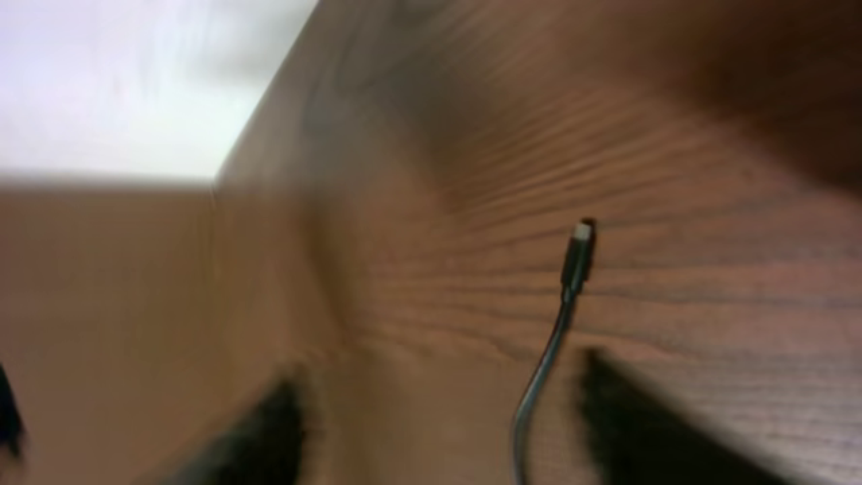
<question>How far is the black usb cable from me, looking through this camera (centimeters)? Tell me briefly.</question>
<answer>About 19.9 centimeters from the camera.</answer>
